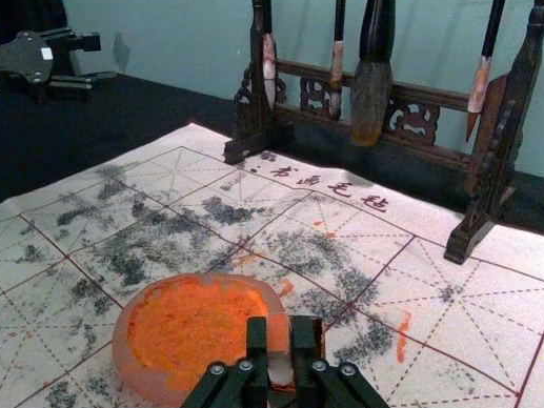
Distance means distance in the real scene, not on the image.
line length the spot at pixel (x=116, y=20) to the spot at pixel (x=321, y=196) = 625 mm
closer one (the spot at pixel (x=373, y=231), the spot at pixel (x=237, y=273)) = the spot at pixel (x=237, y=273)
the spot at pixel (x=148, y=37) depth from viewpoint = 729 mm
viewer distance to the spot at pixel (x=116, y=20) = 775 mm
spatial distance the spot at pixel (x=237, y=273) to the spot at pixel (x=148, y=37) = 597 mm
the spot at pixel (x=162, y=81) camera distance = 750 mm
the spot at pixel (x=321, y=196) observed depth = 383 mm
